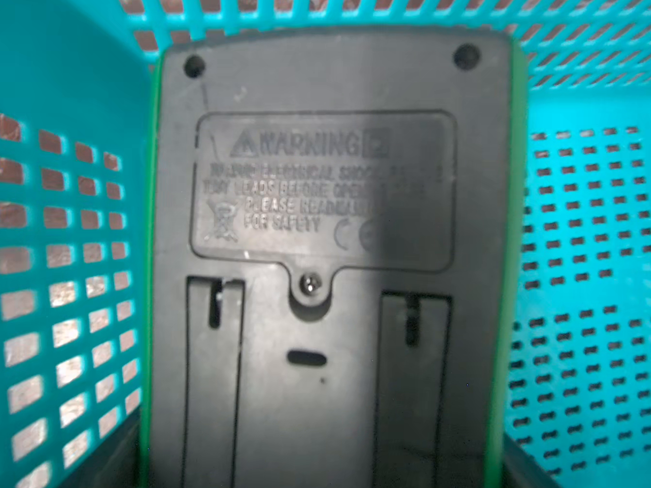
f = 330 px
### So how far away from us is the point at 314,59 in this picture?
6.3cm.

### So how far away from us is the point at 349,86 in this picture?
Approximately 6.2cm.

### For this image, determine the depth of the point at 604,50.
Estimated at 15.2cm.

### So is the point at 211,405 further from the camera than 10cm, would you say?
no

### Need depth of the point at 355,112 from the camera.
Close to 6.2cm.

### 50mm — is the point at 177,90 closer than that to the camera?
no

